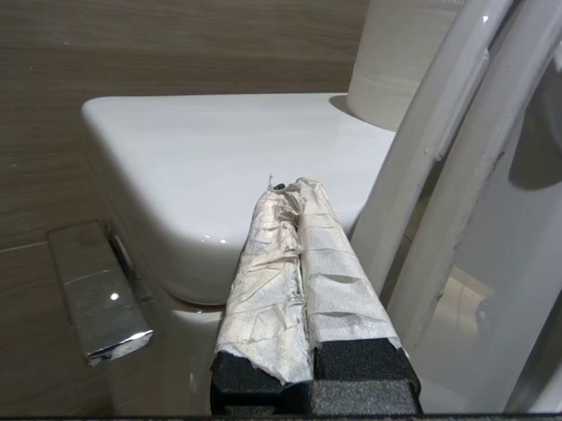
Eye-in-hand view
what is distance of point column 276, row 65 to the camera 44.4 centimeters
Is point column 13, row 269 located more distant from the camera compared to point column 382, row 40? yes
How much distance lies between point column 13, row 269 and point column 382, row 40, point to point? 38.4 centimeters
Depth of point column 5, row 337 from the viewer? 38.0 centimeters
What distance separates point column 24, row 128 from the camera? 30.7 centimeters
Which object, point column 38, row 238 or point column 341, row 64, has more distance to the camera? point column 341, row 64
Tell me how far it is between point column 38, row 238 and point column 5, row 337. 12.3 centimeters
